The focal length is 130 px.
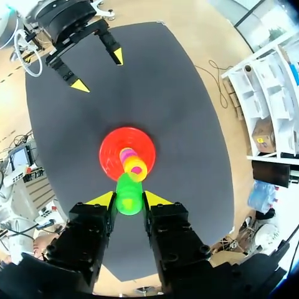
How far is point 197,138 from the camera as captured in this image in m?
0.454

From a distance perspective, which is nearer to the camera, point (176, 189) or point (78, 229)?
point (78, 229)

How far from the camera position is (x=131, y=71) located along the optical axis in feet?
1.290

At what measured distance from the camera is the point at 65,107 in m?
0.353

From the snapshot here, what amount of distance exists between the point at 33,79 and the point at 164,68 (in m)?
0.523

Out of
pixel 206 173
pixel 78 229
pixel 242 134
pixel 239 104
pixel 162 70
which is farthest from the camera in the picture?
pixel 242 134

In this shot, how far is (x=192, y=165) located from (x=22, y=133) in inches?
62.30

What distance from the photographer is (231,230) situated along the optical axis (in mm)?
545

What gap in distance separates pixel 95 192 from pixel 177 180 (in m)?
0.280

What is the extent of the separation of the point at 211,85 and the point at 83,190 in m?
1.580

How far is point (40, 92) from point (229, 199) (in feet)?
3.006

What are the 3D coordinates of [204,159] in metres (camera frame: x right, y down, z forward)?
(0.208, 0.039, 0.465)

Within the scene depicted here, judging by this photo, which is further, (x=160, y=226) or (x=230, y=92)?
(x=230, y=92)

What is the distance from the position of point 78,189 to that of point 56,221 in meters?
0.750

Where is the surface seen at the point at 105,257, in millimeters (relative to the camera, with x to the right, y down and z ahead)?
(-171, 471, 405)

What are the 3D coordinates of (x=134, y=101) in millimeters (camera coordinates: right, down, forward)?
(-47, -155, 401)

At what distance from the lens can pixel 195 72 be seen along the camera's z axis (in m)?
0.443

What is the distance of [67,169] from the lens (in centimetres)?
36.5

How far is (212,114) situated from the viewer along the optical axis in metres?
0.465

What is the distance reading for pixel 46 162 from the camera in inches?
13.68

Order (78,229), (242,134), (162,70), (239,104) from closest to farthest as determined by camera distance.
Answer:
1. (78,229)
2. (162,70)
3. (239,104)
4. (242,134)

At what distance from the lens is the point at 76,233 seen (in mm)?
59

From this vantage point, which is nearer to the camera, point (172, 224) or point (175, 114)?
point (172, 224)
